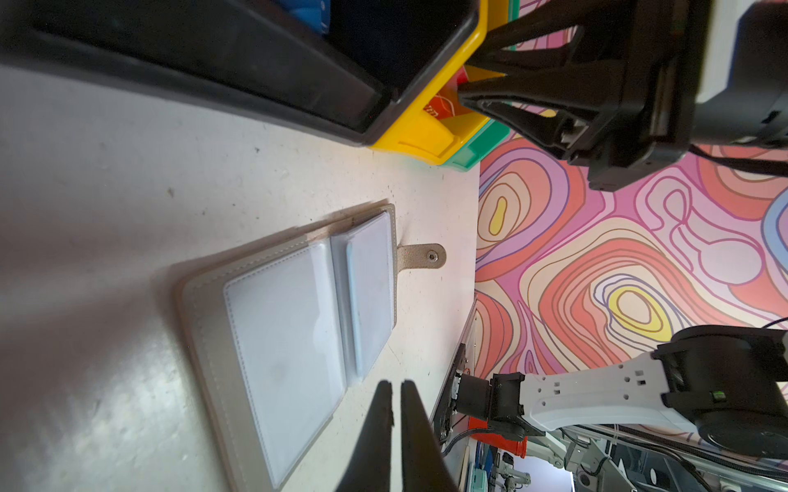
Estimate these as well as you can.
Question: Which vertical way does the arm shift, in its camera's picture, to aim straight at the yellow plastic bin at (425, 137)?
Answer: Up.

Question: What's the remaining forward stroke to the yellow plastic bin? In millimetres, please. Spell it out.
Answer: One hundred twenty-four millimetres.

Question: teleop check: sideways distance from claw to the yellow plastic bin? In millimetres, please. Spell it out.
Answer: Right twenty-one millimetres.

